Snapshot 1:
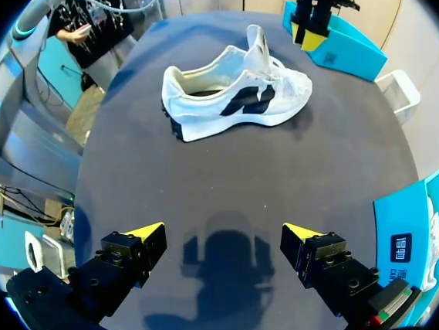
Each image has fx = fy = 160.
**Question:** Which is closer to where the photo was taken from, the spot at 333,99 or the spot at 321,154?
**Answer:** spot at 321,154

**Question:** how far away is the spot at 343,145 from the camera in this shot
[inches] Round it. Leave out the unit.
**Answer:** 10

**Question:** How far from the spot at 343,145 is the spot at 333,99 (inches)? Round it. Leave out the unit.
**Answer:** 5

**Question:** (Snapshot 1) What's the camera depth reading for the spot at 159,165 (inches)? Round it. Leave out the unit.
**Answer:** 11

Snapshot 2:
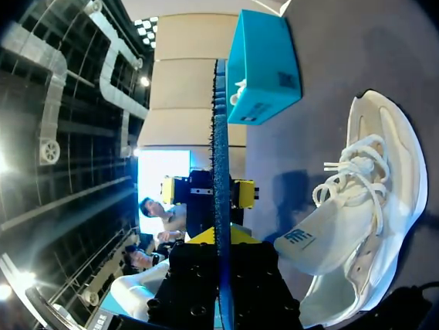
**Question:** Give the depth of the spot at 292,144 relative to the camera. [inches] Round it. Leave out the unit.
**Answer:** 16

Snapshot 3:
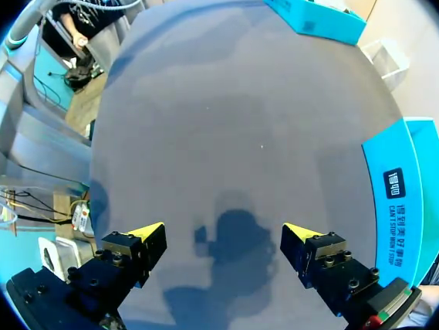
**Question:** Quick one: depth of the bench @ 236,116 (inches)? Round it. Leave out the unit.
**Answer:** 12

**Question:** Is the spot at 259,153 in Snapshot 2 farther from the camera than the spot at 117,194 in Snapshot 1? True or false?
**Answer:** True.

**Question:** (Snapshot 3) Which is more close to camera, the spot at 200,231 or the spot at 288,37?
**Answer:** spot at 200,231

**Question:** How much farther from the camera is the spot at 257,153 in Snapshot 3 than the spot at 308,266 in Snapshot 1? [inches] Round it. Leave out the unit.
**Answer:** 9

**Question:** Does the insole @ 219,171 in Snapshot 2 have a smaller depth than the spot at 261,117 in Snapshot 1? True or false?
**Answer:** True.

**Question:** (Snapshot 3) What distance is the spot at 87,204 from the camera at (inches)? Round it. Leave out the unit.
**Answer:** 29

